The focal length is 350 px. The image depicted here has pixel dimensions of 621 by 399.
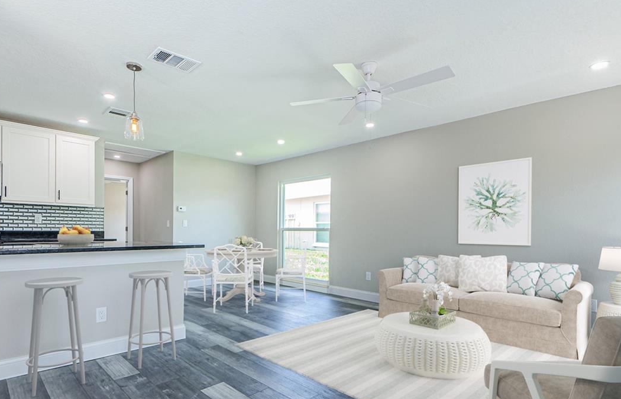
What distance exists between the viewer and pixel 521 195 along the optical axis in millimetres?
4314

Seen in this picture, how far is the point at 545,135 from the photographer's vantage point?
4.22 metres

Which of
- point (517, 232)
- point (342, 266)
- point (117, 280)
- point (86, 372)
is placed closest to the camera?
point (86, 372)

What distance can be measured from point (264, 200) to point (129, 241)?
126 inches

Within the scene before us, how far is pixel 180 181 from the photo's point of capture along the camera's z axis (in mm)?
6546

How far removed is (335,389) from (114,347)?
2.02 meters

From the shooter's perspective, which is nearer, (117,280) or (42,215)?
(117,280)

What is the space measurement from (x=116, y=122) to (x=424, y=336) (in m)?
4.59

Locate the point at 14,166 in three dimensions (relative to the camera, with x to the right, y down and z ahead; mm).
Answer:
(-3793, -413, 4182)

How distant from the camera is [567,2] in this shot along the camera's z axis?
2420 mm

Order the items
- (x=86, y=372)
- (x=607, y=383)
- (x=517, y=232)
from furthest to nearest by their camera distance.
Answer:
(x=517, y=232) > (x=86, y=372) > (x=607, y=383)

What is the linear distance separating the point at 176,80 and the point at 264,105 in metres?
1.04

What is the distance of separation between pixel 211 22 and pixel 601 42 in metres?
2.93

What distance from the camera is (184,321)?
3.90m

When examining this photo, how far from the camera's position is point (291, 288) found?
6575 millimetres

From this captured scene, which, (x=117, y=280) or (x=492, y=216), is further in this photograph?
(x=492, y=216)

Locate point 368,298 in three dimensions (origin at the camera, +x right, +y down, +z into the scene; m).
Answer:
(0.91, 1.64, 5.64)

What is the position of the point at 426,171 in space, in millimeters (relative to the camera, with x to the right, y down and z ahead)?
(1619, -360, 5155)

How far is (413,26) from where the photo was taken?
8.61ft

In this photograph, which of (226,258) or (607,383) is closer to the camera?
(607,383)

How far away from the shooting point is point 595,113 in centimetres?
393

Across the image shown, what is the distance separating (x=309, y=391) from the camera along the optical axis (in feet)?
7.80

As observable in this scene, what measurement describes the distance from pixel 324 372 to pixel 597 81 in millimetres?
3791
